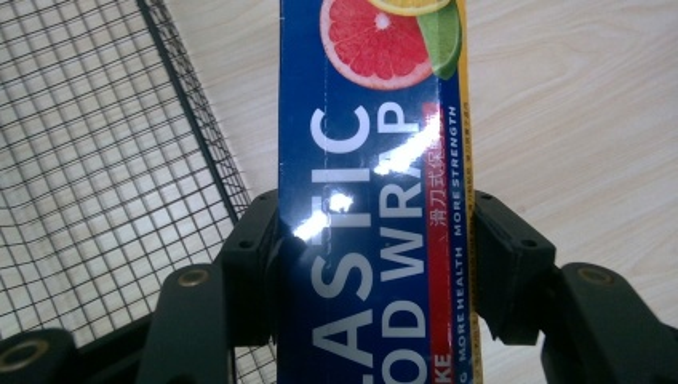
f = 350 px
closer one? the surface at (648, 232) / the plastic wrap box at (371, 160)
the plastic wrap box at (371, 160)
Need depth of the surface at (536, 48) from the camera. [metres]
0.261 m
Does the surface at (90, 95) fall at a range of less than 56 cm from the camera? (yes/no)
yes
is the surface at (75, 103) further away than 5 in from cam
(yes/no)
yes
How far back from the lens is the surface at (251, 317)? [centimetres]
6.8 cm
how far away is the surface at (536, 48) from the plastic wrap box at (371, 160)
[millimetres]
257 mm
